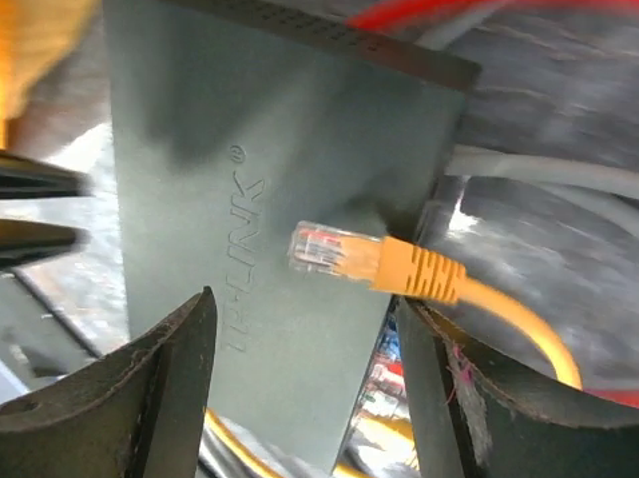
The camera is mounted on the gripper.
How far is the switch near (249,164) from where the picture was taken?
0.138 m.
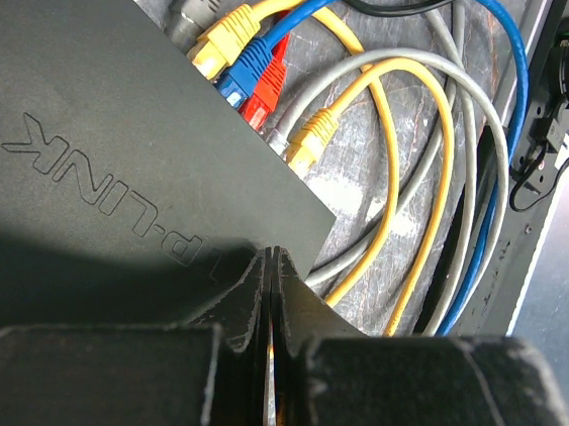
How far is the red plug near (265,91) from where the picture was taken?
0.152 m.
